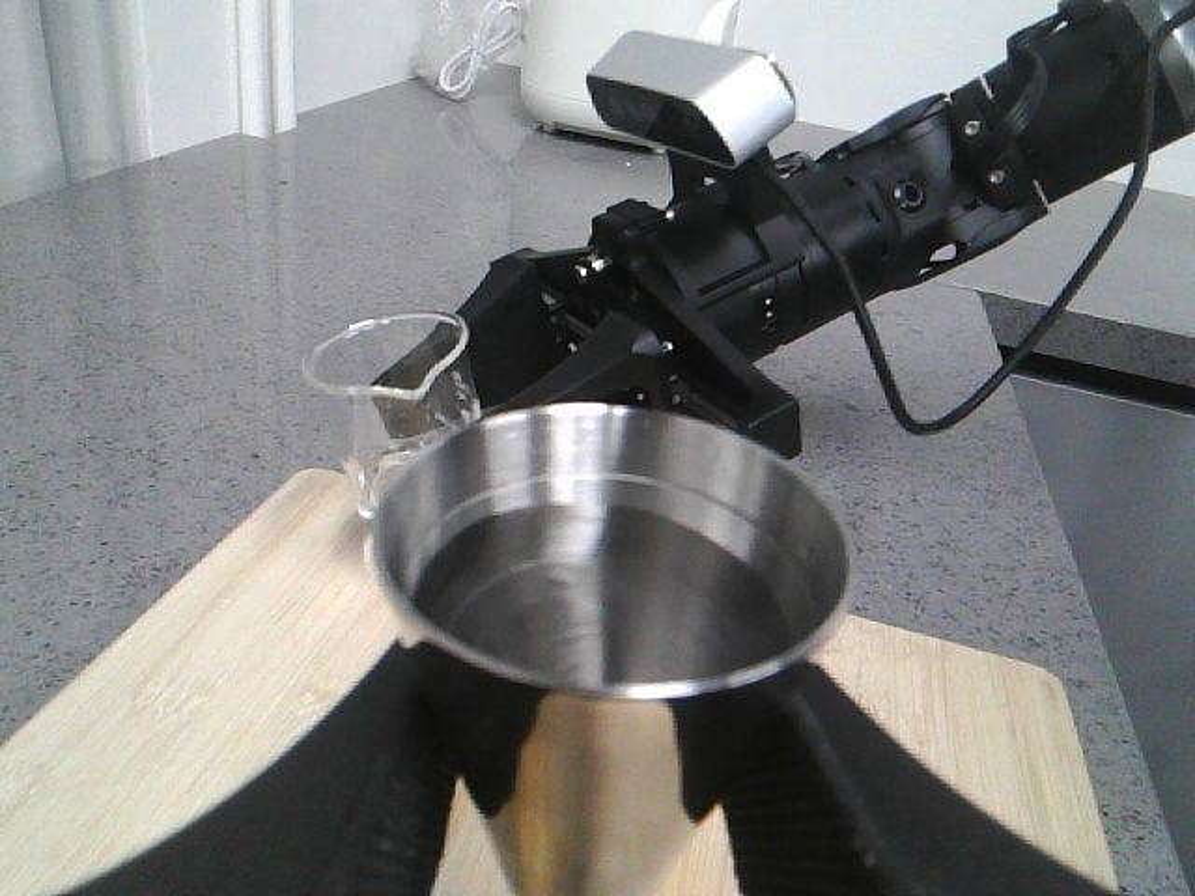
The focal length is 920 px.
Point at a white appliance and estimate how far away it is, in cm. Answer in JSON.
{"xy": [566, 32], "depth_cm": 92.6}
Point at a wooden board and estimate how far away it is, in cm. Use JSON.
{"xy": [267, 633], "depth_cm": 27.6}
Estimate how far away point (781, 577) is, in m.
0.105
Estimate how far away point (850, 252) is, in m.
0.328
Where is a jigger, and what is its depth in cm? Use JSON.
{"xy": [607, 577], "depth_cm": 11.5}
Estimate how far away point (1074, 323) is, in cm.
73.5
